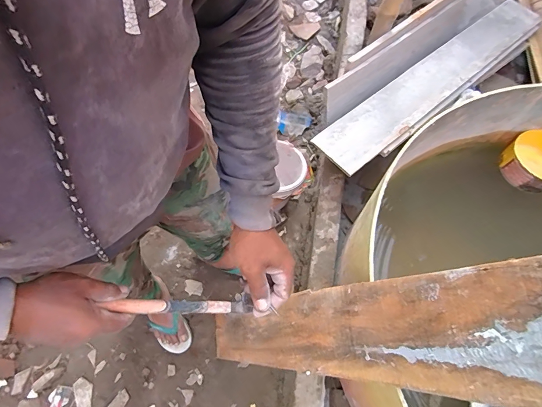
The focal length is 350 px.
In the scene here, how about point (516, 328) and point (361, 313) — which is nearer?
point (516, 328)

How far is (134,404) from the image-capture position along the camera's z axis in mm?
1140

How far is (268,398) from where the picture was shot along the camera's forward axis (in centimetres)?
114.9

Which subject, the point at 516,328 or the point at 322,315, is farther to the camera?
the point at 322,315

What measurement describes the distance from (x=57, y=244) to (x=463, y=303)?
1.632ft

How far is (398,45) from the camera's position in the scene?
1.260 meters

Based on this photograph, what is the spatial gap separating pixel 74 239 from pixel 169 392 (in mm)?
1054

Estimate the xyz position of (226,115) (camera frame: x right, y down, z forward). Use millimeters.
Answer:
(-55, -108, 420)

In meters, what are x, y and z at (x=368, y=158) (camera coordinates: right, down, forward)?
(0.286, -0.132, 1.040)

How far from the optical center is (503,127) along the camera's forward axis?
3.492 ft

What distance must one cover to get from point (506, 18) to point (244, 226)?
1623mm

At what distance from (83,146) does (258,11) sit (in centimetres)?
21.4

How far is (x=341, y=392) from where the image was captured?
0.985m

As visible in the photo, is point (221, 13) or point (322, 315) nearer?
point (221, 13)

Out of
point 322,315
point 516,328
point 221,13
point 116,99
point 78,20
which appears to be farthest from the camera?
point 322,315

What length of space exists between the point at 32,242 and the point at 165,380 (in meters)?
1.074

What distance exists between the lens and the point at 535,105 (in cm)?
97.8

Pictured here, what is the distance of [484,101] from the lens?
0.875m

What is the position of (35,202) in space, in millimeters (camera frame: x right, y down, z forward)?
(-169, -1, 240)

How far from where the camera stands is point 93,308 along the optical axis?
0.410m

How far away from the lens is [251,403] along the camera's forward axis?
1151 millimetres

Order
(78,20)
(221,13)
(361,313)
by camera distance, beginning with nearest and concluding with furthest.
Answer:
(78,20) < (221,13) < (361,313)

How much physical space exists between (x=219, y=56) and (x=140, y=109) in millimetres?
170
